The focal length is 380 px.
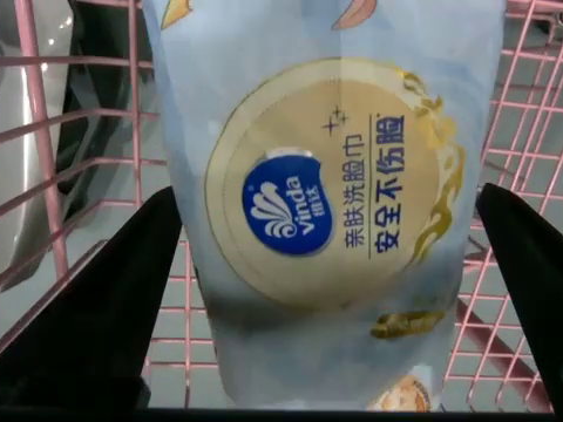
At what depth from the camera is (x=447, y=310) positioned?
3.98 inches

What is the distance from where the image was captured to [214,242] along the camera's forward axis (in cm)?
8.9

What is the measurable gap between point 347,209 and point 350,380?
0.164 ft

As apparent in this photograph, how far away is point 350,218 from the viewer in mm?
85

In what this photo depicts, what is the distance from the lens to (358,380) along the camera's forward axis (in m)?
0.10

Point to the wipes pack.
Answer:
(325, 223)

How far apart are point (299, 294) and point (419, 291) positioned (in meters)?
0.03

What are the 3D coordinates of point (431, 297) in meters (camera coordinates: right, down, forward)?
(0.039, 0.022, 0.097)

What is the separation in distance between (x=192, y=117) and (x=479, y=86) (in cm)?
6.0

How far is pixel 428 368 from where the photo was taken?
109mm

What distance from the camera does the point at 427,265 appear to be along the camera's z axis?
93mm

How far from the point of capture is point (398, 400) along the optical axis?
11.0cm

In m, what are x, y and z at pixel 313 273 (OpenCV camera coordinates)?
(0.007, 0.015, 0.089)

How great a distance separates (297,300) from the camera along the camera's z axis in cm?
9.2
